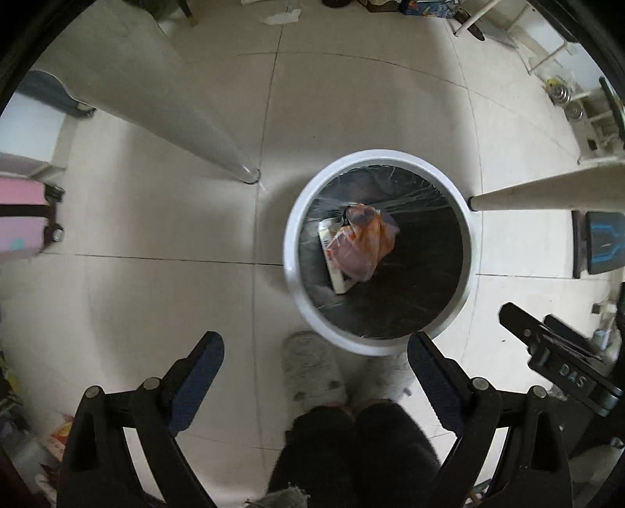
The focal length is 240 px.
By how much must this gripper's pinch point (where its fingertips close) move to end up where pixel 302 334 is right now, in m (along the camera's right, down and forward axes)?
(-0.017, 0.078, 0.251)

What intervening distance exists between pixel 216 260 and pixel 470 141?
0.52 metres

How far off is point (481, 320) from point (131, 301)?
0.69m

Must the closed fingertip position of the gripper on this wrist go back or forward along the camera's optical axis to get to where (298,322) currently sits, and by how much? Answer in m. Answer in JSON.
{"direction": "forward", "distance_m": 0.251}

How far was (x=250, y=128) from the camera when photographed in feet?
1.08

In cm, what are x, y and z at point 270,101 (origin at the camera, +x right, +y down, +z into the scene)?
(-7.1, -27.2, 32.5)

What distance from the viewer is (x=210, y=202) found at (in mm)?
349

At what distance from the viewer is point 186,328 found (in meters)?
0.37

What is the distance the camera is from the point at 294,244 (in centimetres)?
26.8

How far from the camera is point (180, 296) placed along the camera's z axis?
36.5cm

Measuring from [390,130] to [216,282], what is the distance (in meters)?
0.38

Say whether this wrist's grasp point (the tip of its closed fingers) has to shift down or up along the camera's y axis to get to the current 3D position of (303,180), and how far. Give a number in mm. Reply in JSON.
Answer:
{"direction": "up", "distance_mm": 163}

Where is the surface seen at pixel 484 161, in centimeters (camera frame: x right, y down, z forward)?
(34.1, -20.8, 35.5)

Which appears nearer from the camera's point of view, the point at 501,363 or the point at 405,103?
the point at 405,103

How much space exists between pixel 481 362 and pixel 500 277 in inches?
7.67

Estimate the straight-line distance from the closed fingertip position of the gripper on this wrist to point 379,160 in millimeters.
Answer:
212

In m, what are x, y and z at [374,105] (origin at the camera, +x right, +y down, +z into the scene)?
(0.103, -0.272, 0.333)

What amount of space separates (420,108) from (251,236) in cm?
37.8

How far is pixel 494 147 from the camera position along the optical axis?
1.141ft

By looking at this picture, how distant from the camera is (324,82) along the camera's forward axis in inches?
12.74

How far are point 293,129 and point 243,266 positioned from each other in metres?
0.23

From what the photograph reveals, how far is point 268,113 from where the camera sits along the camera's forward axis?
0.33 m

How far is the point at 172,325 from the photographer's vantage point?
37.0cm
